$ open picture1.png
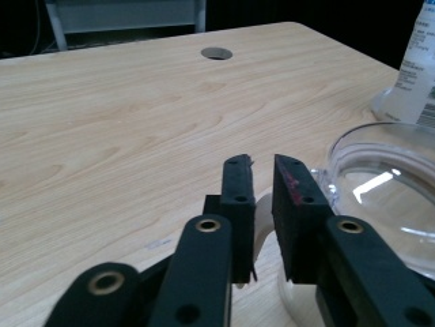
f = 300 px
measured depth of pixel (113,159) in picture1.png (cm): 27
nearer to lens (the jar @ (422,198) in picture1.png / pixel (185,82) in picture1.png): jar @ (422,198) in picture1.png
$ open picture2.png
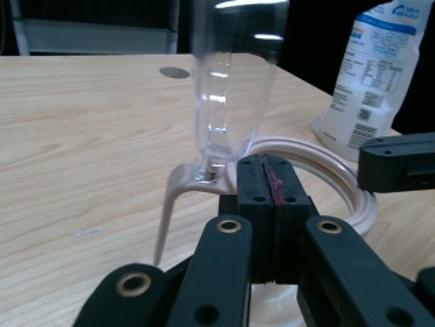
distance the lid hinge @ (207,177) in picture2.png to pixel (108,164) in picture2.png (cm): 17
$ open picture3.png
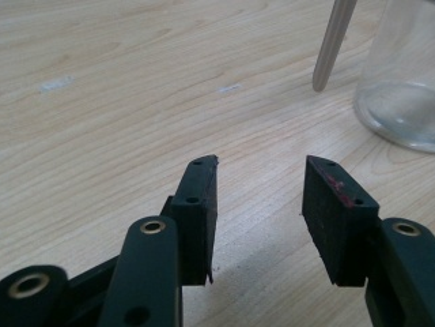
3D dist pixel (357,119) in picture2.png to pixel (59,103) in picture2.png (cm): 34
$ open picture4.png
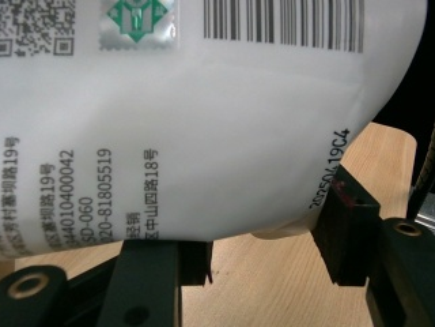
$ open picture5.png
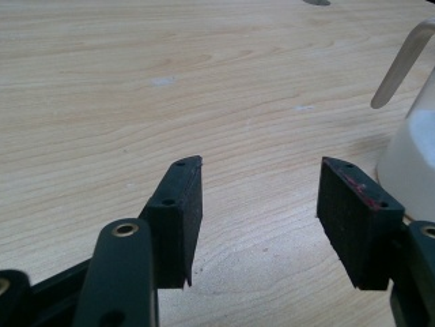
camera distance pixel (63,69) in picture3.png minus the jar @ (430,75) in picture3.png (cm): 10
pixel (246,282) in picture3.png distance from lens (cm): 12
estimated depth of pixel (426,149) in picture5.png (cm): 15
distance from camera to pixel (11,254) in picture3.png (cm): 13
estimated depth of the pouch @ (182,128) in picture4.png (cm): 6
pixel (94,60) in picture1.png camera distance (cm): 41
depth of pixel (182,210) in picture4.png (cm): 6
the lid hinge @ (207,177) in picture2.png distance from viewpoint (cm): 13
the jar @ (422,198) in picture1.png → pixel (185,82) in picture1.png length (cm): 31
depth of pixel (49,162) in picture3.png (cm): 17
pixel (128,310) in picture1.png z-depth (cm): 5
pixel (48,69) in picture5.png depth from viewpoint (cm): 27
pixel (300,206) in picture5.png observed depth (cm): 17
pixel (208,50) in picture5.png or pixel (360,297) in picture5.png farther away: pixel (208,50) in picture5.png
